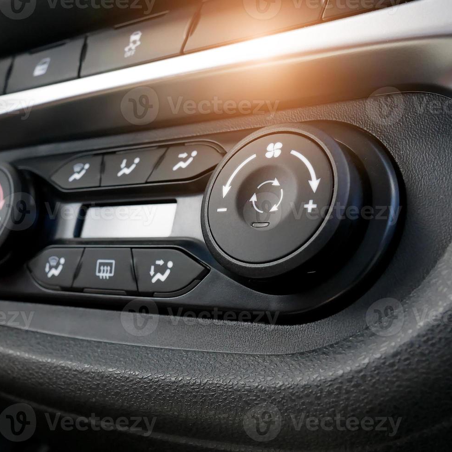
Q: Which is nearest the camera out of the button row at <115, 270> and the knob bezel ring at <324, 229>?
A: the knob bezel ring
Q: Work out how far the knob center cap at <270, 198> is from the climate control panel at <183, 220>. Use m. No need to be exact.
A: 0.05 metres
Q: the knob center cap at <270, 198> or the climate control panel at <183, 220> nearer to camera
A: the knob center cap
Q: depth of the point at <98, 165>
Use m. No need to be exact.
A: 0.31 metres
